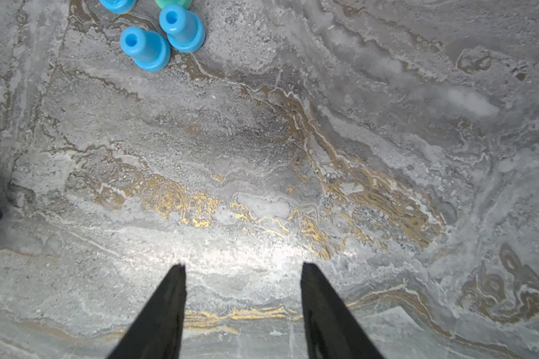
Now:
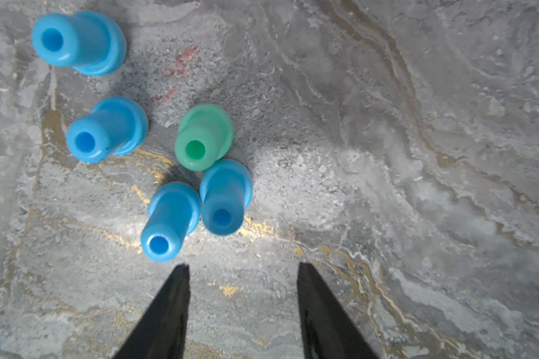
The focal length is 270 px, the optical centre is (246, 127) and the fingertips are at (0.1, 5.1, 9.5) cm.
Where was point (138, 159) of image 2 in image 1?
[129, 23]
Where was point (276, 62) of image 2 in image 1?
out of view
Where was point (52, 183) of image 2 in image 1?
[71, 44]
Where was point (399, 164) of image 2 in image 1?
[315, 16]
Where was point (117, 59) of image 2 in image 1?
out of view
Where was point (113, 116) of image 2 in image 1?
out of view
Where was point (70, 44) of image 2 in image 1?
out of view
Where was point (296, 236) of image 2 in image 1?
[241, 79]
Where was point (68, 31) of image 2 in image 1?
out of view
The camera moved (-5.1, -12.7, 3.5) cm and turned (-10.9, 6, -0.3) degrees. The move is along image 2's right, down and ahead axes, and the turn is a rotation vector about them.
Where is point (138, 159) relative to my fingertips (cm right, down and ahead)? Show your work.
Same point in image 1: (129, 23)
Lens distortion: small
With the camera's turn undone = (129, 23) rotated by (10.9, -6, 0.3) degrees = (80, -51)
Parallax in y = -51 - 159 = -210 px
Pixels from centre = -51 - 127 = -178 px
Depth = (focal length × move down - pixels from centre × move ahead) / parallax = (270 × (-12.7) - (-178) × 3.5) / (-210) = (-3429 - (-623)) / (-210) = -2806 / (-210) = 13.4 cm
Right of the camera = (x - centre x) × depth / focal length = (138 - 246) × 13.4 / 270 = -5.4 cm
Down from the camera = (y - centre y) × depth / focal length = (159 - 127) × 13.4 / 270 = 1.6 cm
From the fingertips = (right, down, depth) - fingertips = (-5.4, 1.6, 13.4) - (0.1, 5.1, 9.5) = (-5.5, -3.5, 3.9) cm
Between the fingers? no
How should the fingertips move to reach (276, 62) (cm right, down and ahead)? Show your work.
Same point in image 1: out of view, so can't triangulate
Estimated depth ≈ 13.3 cm
Right of the camera ≈ 1.5 cm
Down from the camera ≈ -3.0 cm
From the fingertips = (right, down, depth) - fingertips = (1.5, -3.0, 13.3) - (0.1, 5.1, 9.5) = (1.4, -8.1, 3.8) cm
Between the fingers? no
